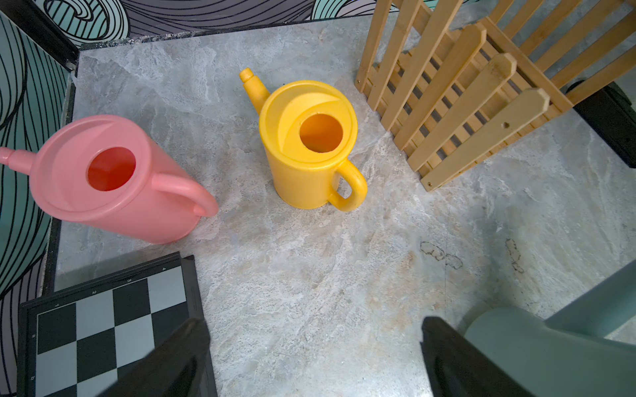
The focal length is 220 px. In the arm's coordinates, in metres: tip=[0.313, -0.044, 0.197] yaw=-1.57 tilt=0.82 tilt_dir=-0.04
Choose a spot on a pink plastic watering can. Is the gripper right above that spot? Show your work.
Pink plastic watering can: at (114, 178)
Where the gripper would land: (308, 301)
Gap right in the image: about -0.187 m
Gap up in the image: about 0.108 m
Image right, in the arm's axes = (cos(yaw), sin(yaw)) = (cos(-1.57), sin(-1.57)) = (0.001, -1.000)
Image up, in the arm's axes = (-sin(yaw), cos(yaw)) = (1.000, 0.001)
Move = gap right * image right + gap up * image up = -0.187 * (0.001, -1.000) + 0.108 * (1.000, 0.001) = (0.108, 0.187) m
Target = tip + move = (0.313, -0.044) + (0.108, 0.187) = (0.421, 0.143) m
Distance to move = sqrt(0.108^2 + 0.187^2) = 0.216 m
Lined up (within 0.02 m)? 0.216 >= 0.02, so no
